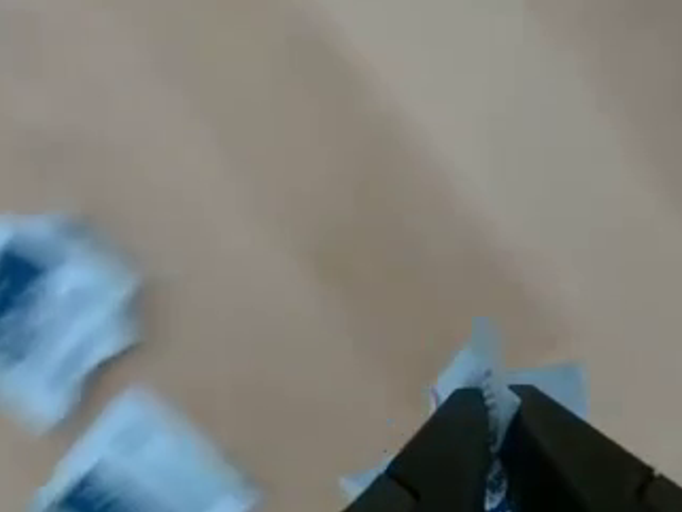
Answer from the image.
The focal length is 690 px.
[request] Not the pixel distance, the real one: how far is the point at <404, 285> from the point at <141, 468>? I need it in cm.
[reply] 9.3 centimetres
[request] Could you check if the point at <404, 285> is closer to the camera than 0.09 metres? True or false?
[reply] False
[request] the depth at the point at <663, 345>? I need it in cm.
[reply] 18.4 centimetres
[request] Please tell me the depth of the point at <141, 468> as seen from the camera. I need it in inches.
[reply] 8.1 inches
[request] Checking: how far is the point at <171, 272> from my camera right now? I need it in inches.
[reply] 8.2 inches
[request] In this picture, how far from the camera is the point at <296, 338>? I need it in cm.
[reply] 20.0 centimetres
